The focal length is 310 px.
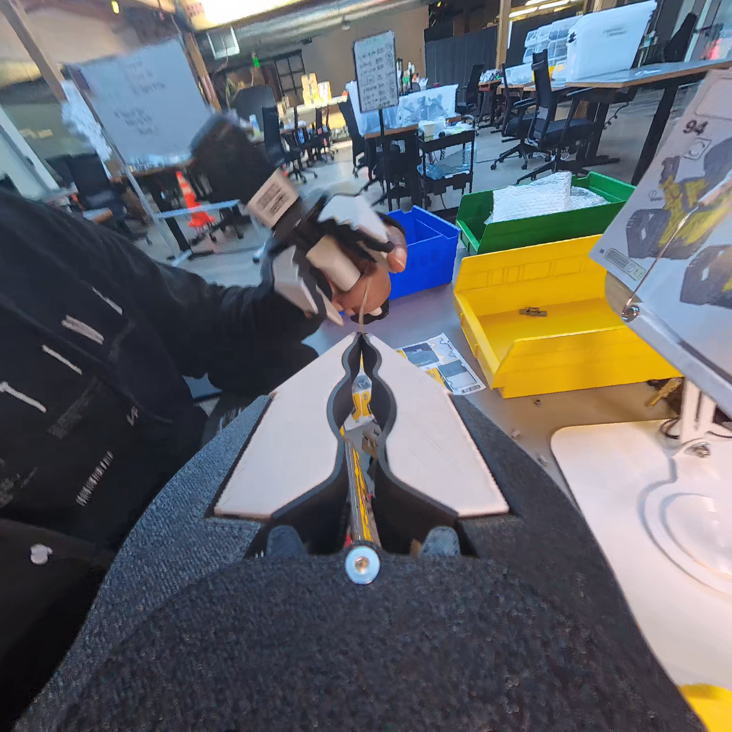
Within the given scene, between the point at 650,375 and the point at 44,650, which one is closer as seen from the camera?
the point at 44,650

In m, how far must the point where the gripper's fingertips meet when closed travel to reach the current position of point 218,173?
0.188

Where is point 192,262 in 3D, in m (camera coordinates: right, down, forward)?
(-1.791, -1.066, 3.174)

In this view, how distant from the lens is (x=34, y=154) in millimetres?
4415

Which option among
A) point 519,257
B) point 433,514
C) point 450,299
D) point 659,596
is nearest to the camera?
point 433,514

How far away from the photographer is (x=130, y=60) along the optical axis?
212.4cm

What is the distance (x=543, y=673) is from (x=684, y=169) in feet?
1.042

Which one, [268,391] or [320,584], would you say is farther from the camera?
[268,391]

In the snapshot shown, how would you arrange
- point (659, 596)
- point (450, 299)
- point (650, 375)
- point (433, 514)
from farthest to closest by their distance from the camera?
point (450, 299), point (650, 375), point (659, 596), point (433, 514)

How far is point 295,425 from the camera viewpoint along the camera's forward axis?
0.084 m

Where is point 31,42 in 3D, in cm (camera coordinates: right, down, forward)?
(-433.0, -418.2, 397.5)

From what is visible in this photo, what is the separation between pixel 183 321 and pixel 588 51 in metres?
4.394

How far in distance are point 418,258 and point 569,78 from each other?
4.122m

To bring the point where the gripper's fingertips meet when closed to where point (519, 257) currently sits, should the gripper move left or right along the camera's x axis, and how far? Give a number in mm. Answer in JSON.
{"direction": "right", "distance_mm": 230}

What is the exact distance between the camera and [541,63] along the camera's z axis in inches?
96.59

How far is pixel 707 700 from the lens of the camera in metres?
0.129

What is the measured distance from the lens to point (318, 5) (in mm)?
4918

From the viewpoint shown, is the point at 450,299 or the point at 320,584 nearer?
the point at 320,584

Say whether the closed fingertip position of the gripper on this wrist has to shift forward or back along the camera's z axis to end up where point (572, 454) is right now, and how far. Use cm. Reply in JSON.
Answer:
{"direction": "forward", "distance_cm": 16.0}

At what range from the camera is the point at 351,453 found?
0.320 meters

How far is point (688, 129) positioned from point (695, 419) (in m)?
0.223

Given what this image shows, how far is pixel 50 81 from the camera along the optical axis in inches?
169.69

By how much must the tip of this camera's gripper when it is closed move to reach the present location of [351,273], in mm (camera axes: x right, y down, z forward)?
(-12, -66, 114)

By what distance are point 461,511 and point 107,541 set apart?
34.4 cm

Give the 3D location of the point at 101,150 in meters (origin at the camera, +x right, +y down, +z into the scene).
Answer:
(-3.549, -2.903, 4.128)

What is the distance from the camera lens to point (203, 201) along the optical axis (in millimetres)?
3559

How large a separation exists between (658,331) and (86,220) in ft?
1.722
